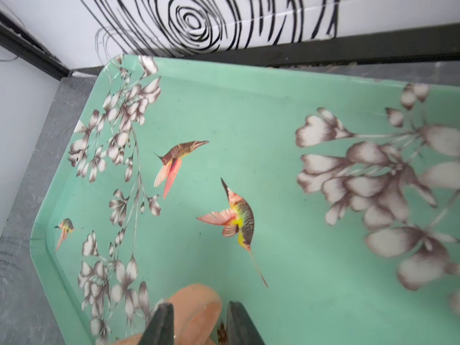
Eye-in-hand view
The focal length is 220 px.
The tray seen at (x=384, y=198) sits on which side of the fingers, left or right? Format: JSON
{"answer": "right"}
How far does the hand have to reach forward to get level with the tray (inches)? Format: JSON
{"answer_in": 2.0}
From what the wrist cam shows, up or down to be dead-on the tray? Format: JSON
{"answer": "up"}
